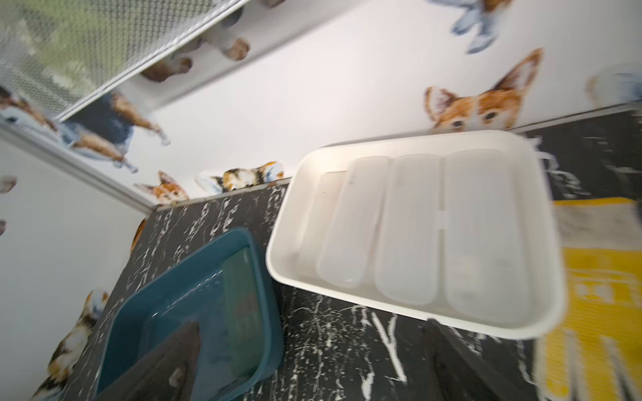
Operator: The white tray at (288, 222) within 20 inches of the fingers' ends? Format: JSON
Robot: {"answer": true}
